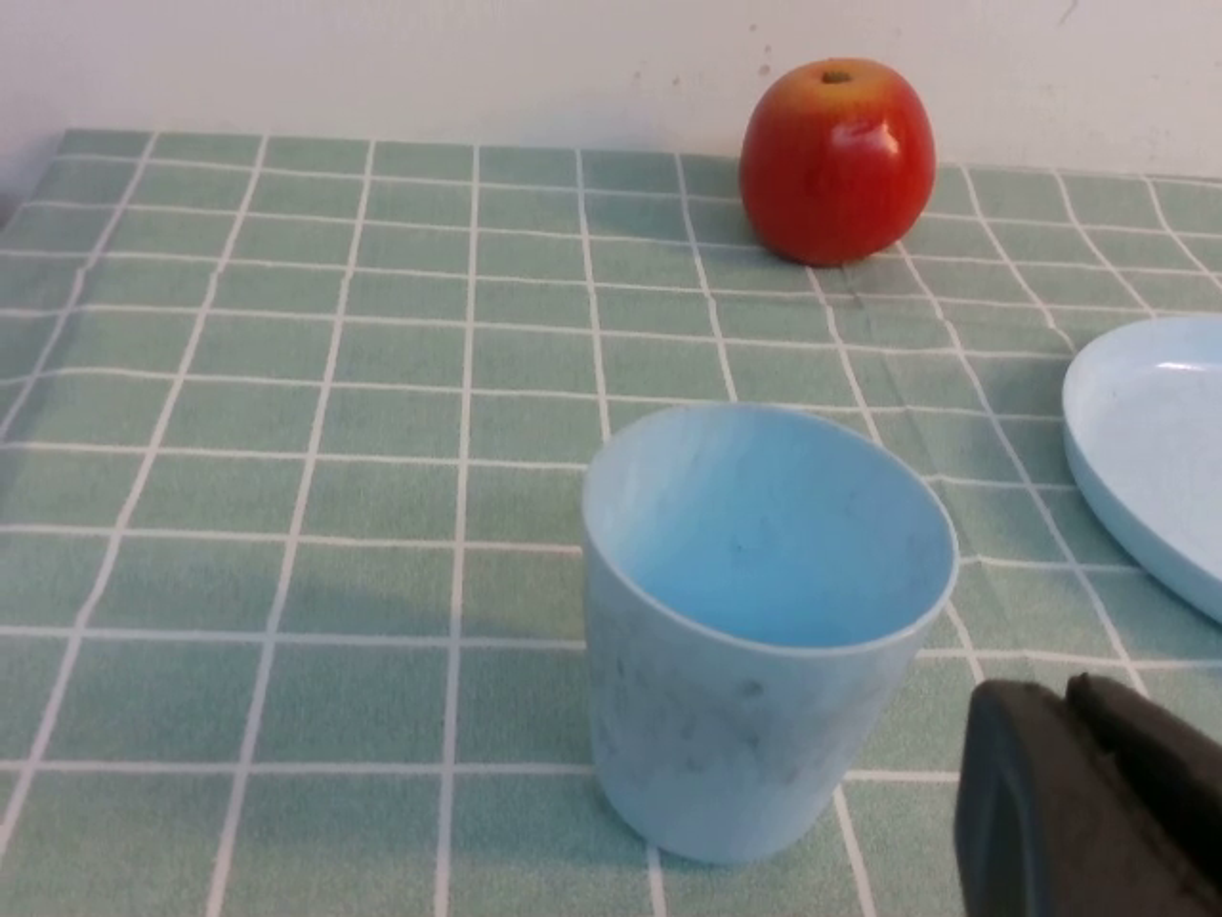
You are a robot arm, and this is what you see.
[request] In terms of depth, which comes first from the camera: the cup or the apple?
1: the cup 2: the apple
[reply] 1
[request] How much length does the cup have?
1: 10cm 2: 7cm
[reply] 1
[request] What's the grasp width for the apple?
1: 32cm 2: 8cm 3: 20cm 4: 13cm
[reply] 2
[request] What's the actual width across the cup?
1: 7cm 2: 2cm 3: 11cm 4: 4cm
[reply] 1
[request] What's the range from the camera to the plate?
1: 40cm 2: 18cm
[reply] 1
